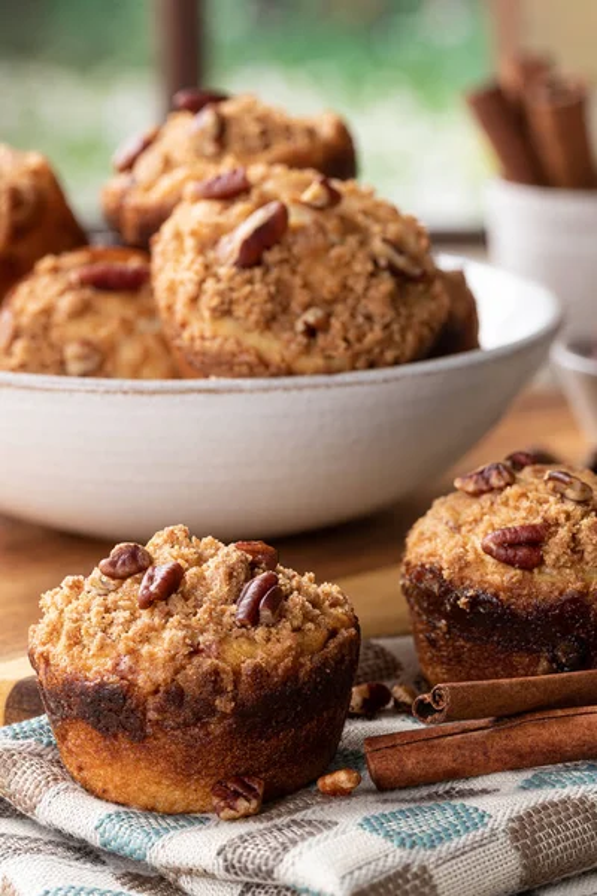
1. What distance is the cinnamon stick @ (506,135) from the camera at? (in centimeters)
It's 87.4 centimeters away.
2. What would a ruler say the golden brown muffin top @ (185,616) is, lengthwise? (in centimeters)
Maybe 7.3 centimeters.
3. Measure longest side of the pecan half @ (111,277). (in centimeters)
2.4 centimeters, roughly.
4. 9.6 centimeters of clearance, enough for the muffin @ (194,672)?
Yep.
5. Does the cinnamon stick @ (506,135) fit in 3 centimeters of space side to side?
Yep.
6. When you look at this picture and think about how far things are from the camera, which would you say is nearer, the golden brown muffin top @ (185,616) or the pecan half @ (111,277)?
It's the golden brown muffin top.
